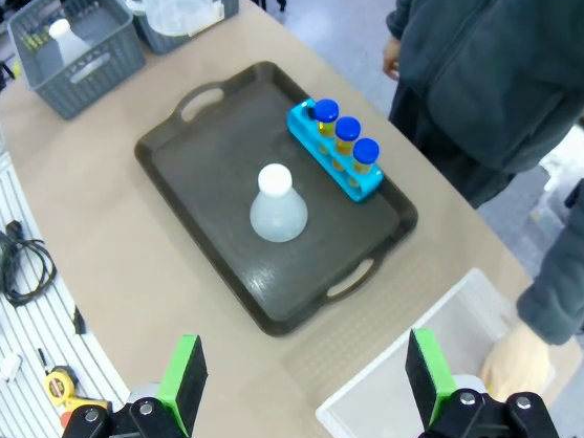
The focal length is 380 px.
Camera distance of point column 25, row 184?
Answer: 23.6in
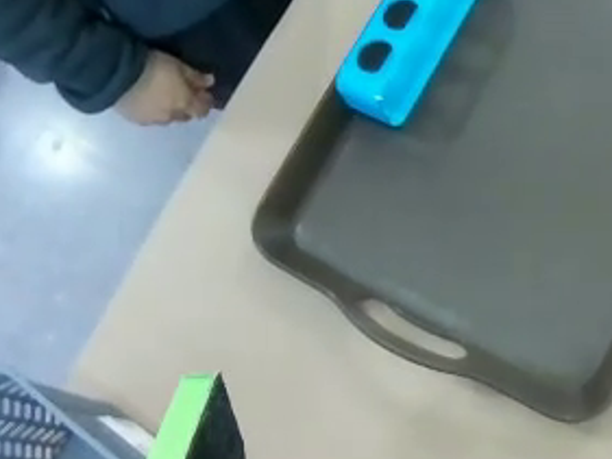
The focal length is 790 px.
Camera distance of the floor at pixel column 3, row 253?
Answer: 72.7in
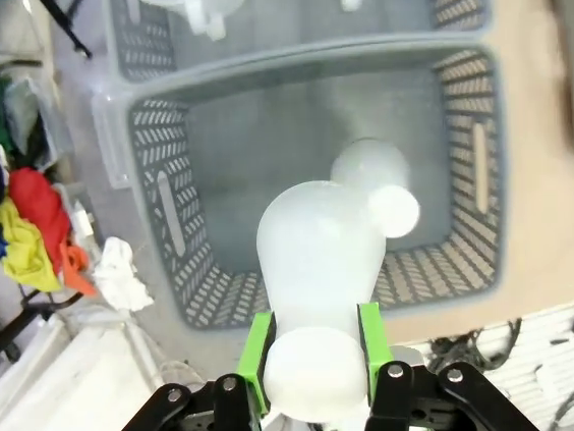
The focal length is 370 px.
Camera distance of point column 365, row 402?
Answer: 4.4in
